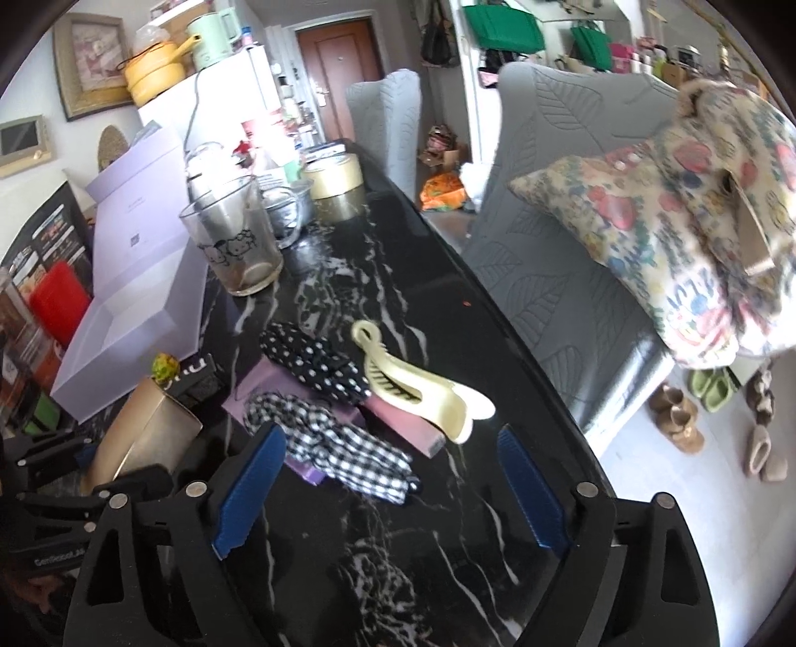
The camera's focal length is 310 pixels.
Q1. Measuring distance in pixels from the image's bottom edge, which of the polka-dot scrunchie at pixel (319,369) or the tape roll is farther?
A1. the tape roll

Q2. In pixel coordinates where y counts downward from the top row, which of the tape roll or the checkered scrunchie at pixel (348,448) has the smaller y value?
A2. the tape roll

